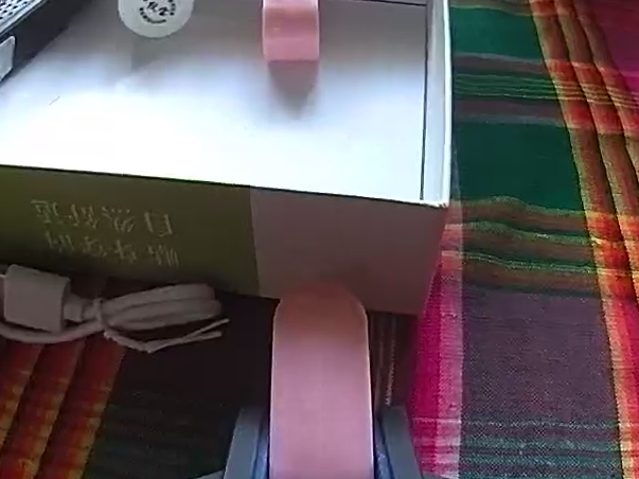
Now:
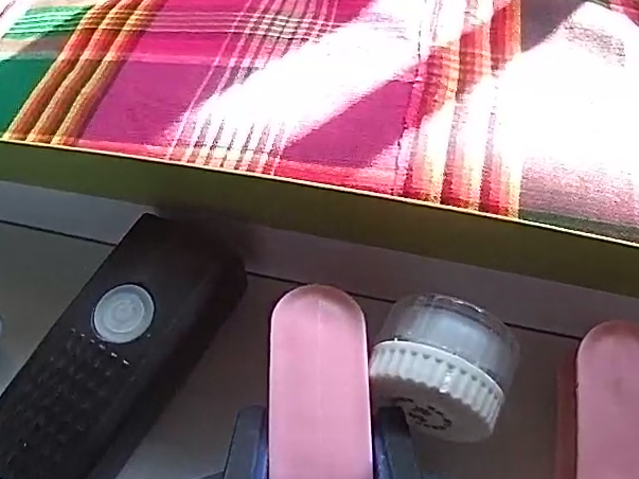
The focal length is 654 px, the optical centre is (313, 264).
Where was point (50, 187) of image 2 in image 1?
out of view
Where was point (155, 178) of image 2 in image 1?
out of view
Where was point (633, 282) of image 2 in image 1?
out of view
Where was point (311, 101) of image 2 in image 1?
out of view
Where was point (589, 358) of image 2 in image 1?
out of view
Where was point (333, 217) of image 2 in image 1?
out of view
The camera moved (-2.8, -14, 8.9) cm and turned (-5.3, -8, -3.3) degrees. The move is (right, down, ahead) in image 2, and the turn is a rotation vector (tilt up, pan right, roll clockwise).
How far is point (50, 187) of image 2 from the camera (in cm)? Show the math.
Match in image 1: out of view, so can't triangulate
Estimated depth ≈ 14.7 cm
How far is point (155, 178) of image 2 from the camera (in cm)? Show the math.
Match in image 1: out of view, so can't triangulate
Estimated depth ≈ 13.4 cm
